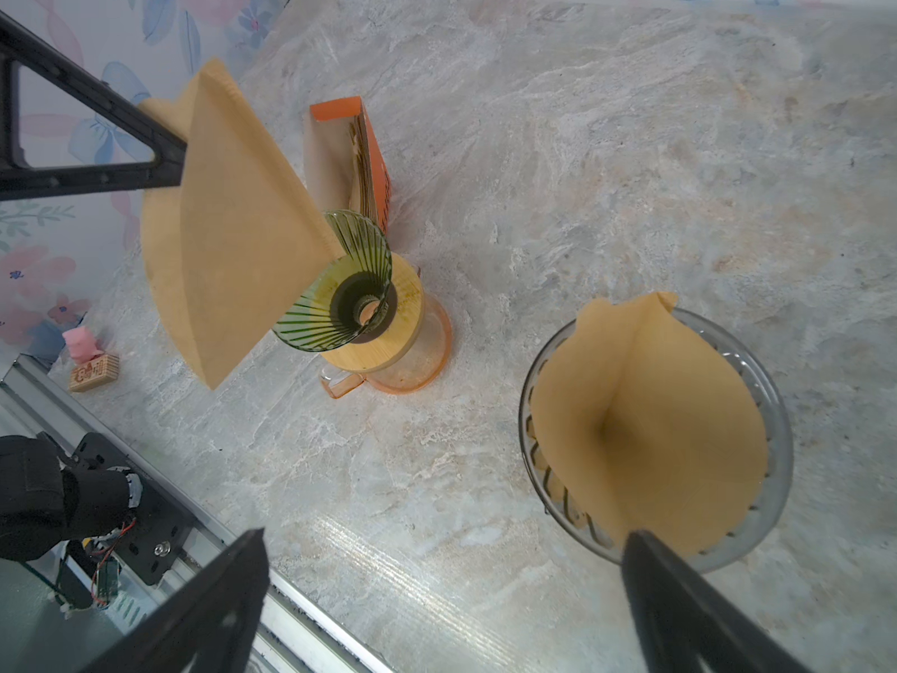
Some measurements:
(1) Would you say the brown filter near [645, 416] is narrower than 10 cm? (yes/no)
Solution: Yes.
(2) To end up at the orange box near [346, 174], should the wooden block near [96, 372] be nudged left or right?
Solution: Right.
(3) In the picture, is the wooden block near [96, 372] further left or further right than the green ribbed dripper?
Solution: Left.
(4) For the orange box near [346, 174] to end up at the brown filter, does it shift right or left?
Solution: Right.
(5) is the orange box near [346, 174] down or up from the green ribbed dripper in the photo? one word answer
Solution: Up.
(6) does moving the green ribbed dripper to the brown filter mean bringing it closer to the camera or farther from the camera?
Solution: Closer.
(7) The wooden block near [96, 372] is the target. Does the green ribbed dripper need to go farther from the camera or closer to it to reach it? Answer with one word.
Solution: Farther.
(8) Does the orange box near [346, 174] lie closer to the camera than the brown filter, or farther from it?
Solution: Farther.
